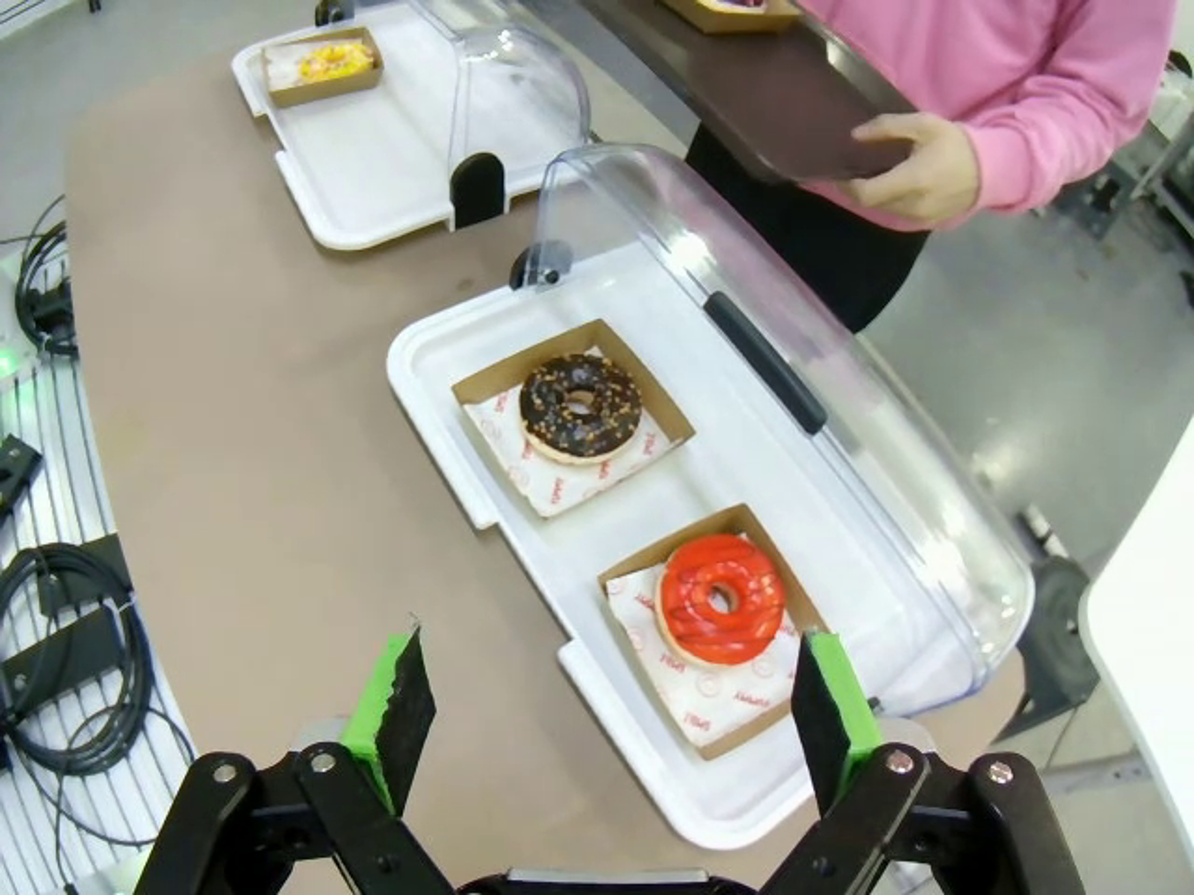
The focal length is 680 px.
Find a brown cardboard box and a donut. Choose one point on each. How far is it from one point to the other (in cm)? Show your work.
Brown cardboard box: pixel (735, 521), depth ≈ 48.6 cm
Donut: pixel (715, 567), depth ≈ 45.5 cm
Difference across the image ≈ 3.6 cm
Depth difference = 48.6 - 45.5 = 3.1 cm
Total distance = √(difference across the image² + depth difference²) = √(3.6² + 3.1²) = 4.8 cm
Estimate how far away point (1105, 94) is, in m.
0.42
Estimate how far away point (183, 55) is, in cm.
185.4
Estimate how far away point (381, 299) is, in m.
0.56
